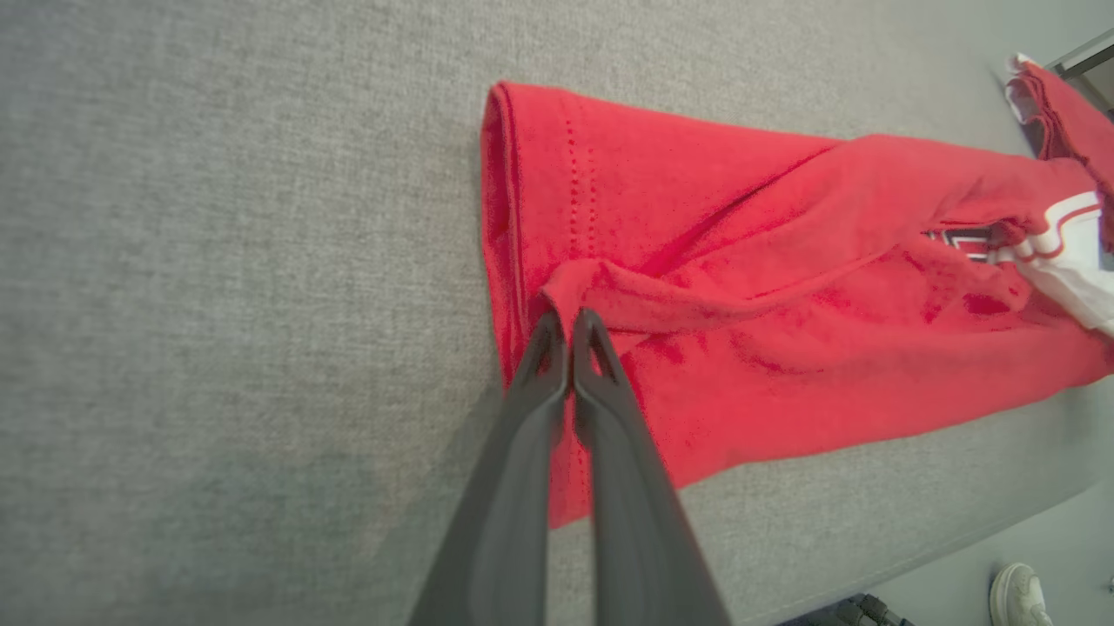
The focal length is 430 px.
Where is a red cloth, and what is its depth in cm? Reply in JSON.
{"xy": [818, 336], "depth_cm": 14.3}
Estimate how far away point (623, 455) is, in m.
0.069
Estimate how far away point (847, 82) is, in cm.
20.6
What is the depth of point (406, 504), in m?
0.091
